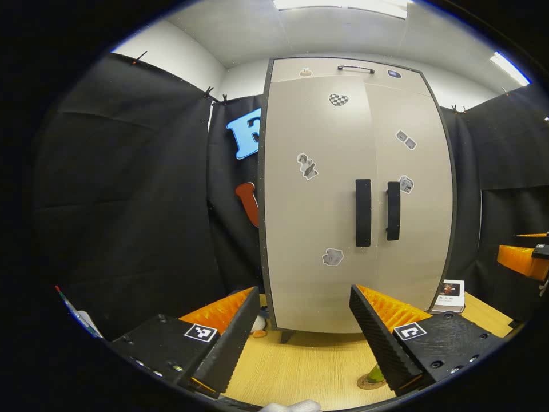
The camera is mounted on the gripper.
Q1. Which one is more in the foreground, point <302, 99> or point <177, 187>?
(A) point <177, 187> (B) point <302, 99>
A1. B

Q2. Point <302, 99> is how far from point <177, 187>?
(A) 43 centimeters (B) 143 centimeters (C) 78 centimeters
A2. C

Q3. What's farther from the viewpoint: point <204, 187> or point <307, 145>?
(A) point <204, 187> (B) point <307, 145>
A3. A

